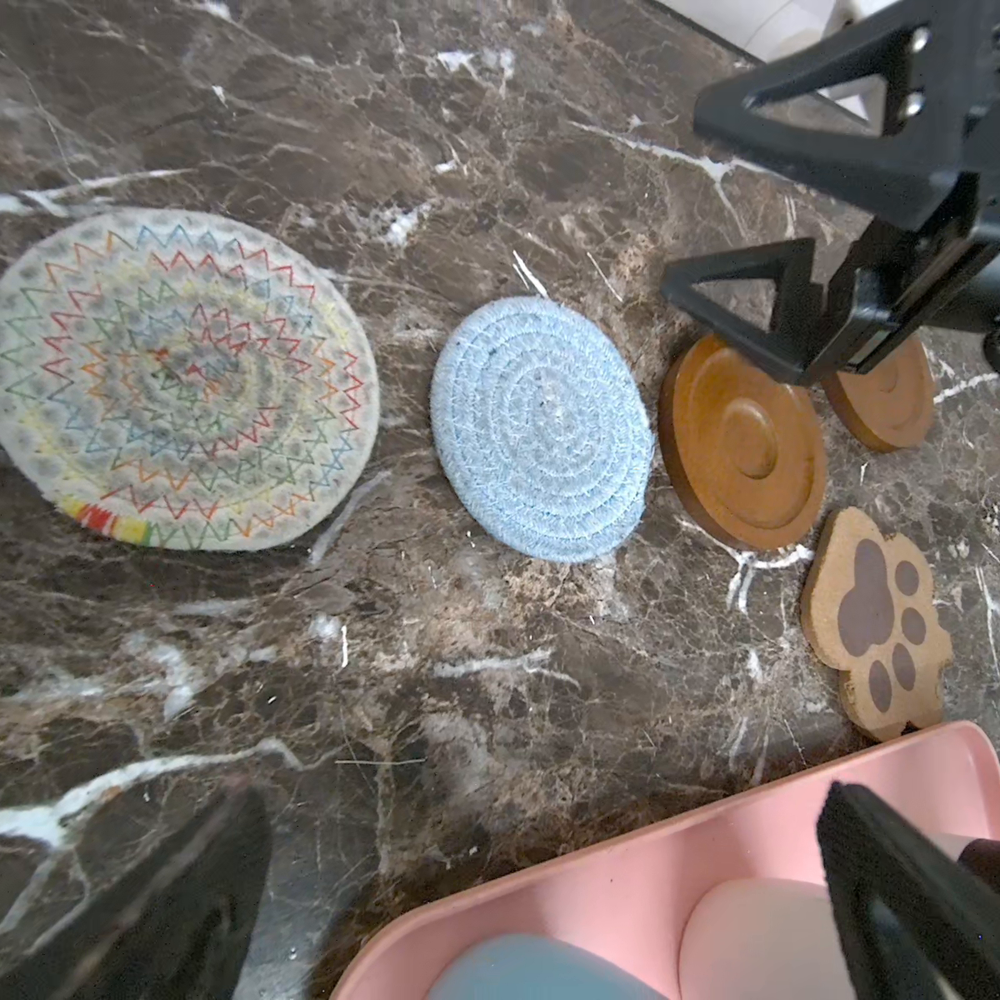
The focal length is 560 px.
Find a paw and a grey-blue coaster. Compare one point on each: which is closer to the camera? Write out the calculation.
Paw: pixel (872, 627), depth ≈ 31.2 cm
Grey-blue coaster: pixel (539, 418), depth ≈ 23.4 cm
Compare the depths: 23.4 < 31.2
Answer: grey-blue coaster
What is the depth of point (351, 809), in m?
0.179
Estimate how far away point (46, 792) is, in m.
0.146
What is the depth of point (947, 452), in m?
0.399
